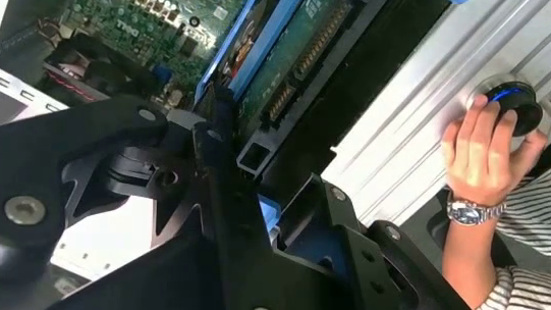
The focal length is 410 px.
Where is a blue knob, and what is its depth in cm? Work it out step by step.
Pixel: (516, 105)
Opposite edges: (504, 83), (531, 131)
Apparent size = √((531 - 504)² + (131 - 83)²) = 55 px
Physical size ≈ 6.3 cm
Depth = focal length × physical size / apparent size = 410 × 6.3 / 55 = 47.0 cm
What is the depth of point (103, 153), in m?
0.10
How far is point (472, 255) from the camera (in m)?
0.62
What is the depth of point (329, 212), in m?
0.11
